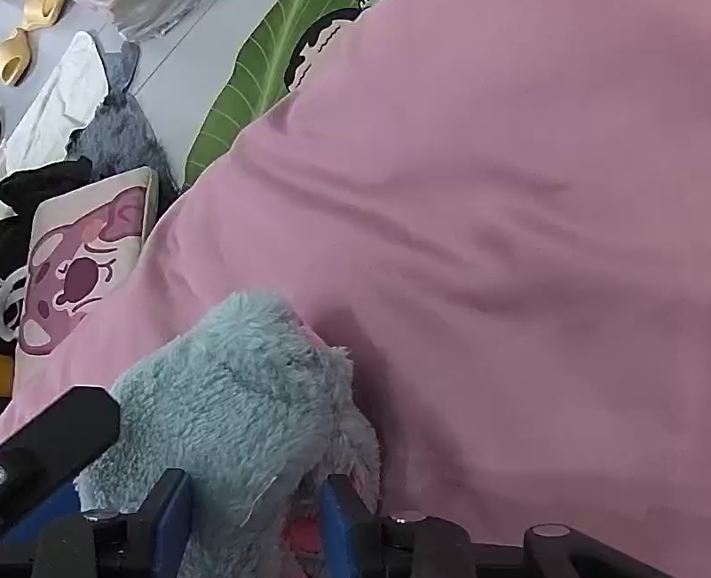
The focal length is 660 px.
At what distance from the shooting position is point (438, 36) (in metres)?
0.209

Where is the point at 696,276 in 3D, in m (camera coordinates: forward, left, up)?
(0.148, -0.085, 0.004)

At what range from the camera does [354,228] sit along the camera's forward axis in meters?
0.215

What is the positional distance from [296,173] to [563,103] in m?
0.100

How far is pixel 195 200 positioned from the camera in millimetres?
266

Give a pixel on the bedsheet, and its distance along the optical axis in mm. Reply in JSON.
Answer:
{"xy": [635, 186], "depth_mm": 161}

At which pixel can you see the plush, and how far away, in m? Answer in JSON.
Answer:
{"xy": [236, 417], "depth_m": 0.146}

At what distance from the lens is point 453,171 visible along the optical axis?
0.197 metres

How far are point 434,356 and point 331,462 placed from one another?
53 mm

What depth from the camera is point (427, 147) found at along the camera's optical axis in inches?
8.05

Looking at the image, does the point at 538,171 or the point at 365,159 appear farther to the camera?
the point at 365,159

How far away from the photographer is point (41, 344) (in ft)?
3.143

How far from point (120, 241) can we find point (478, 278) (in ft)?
2.833

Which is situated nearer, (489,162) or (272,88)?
(489,162)

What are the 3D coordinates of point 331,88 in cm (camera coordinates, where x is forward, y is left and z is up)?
(23.4, 0.7, 7.3)

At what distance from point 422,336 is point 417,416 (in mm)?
23

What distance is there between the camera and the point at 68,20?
1450 mm

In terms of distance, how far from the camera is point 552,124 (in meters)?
0.179

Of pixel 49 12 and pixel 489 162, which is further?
pixel 49 12
